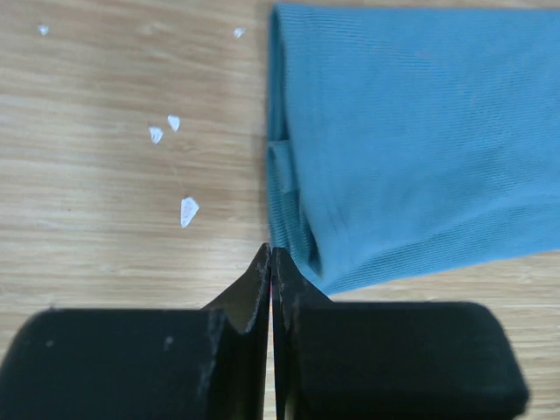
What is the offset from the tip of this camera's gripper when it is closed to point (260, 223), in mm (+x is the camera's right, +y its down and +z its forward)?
(-8, -12, 40)

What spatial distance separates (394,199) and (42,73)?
0.601 feet

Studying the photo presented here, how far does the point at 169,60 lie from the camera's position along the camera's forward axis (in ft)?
0.512

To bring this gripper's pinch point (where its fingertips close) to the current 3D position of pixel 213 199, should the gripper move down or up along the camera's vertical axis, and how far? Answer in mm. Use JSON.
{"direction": "up", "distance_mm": 24}

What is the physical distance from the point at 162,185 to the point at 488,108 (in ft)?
0.604

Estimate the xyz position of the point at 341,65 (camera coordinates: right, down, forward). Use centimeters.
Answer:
(3.0, -7.3, 17.1)

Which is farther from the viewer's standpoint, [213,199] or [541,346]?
[541,346]

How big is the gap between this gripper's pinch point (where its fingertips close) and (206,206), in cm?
5.2

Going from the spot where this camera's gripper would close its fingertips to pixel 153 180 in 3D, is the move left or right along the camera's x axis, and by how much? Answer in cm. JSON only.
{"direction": "left", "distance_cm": 6.0}

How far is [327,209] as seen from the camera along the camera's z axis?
0.622 feet

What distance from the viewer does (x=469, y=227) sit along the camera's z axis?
21.7cm

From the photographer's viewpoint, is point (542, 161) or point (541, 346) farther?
point (541, 346)

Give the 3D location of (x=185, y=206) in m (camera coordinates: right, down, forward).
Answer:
(-0.050, -0.003, 0.178)

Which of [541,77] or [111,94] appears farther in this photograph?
[541,77]

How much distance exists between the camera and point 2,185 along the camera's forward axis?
6.16 inches

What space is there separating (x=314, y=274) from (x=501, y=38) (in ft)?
0.544

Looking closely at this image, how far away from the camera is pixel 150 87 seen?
158mm

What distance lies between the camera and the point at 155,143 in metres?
0.166

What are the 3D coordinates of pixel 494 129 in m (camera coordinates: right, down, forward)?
(0.125, -0.048, 0.198)

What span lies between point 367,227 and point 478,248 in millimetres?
84

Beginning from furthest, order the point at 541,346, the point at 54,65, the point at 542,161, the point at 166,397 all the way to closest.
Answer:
the point at 541,346 → the point at 542,161 → the point at 54,65 → the point at 166,397

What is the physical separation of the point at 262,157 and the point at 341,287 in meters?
0.091

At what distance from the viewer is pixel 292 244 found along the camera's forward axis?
192 mm

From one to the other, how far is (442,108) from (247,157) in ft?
0.360

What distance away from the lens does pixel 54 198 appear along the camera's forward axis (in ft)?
0.535

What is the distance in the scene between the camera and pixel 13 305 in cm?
17.4

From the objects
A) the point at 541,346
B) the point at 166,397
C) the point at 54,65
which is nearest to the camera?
the point at 166,397
